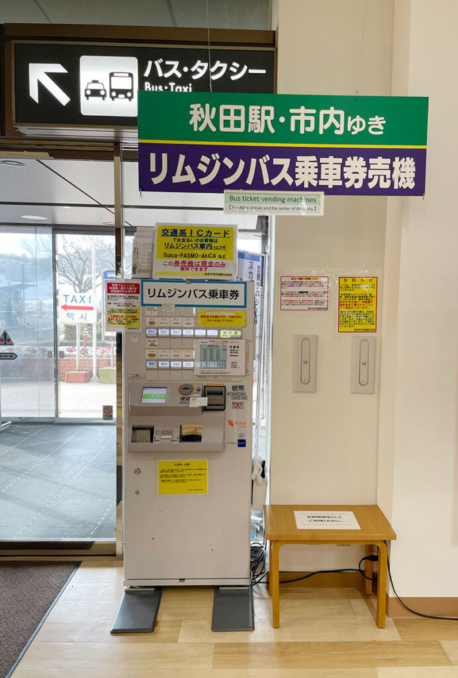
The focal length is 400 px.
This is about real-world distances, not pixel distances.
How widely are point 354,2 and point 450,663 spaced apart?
367 centimetres

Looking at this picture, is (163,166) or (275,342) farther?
(275,342)

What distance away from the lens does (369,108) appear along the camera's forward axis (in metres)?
1.82

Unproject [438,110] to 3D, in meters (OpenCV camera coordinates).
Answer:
(1.15, -1.25, 2.17)

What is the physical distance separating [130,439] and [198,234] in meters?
1.28

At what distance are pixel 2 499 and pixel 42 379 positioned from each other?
1.52 meters

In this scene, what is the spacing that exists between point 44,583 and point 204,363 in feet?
5.95

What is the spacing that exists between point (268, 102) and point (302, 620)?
9.02 feet

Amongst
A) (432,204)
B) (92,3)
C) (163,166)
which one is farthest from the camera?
(92,3)

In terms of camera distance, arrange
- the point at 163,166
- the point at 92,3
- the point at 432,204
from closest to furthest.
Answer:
1. the point at 163,166
2. the point at 432,204
3. the point at 92,3

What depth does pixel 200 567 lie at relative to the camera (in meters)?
2.41

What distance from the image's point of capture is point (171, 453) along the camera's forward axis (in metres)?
2.35

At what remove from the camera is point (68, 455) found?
4324 mm

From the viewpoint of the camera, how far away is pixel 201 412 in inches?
90.1

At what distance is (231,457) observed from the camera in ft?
7.77

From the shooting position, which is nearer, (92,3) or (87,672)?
(87,672)

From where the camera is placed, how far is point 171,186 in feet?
6.11

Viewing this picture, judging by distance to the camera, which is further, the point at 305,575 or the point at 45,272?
the point at 45,272

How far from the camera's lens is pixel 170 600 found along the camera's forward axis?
94.7 inches

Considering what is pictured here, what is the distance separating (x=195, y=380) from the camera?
2.32 meters

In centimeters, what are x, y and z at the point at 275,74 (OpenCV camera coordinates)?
(28, -159, 238)

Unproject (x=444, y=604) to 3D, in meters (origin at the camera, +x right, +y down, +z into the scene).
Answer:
(1.25, 1.54, 2.30)

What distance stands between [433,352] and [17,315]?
382cm
